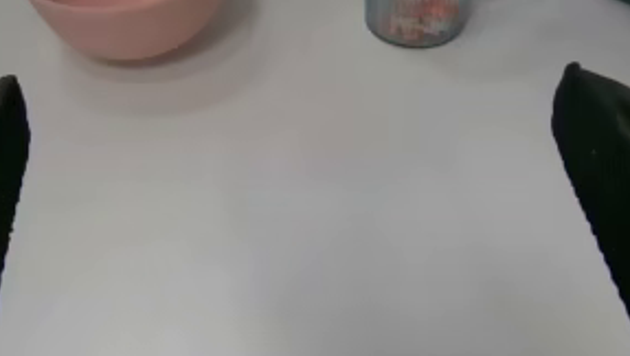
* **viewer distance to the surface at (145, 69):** 48.9 centimeters
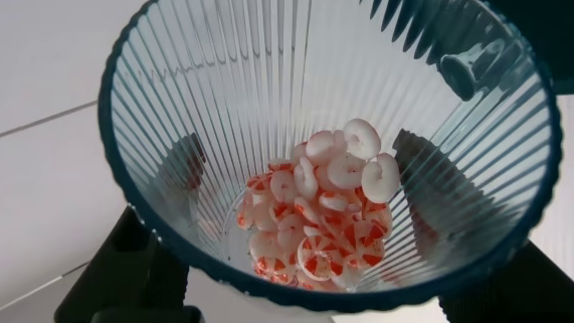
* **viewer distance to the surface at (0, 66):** 31.0 centimeters
